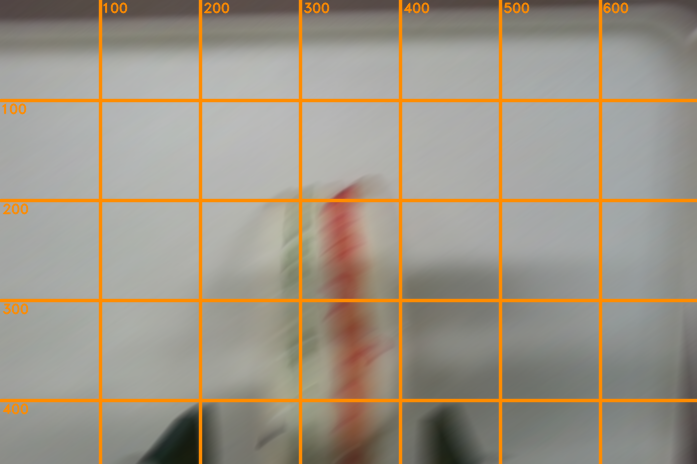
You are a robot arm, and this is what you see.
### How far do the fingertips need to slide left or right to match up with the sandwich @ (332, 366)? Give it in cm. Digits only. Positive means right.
0.5

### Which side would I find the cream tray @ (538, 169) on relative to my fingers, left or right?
right

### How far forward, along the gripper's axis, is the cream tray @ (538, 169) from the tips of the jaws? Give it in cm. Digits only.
7.0

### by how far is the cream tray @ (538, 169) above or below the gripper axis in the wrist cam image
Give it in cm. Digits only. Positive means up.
9.5

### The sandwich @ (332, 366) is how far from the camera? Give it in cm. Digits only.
14.6

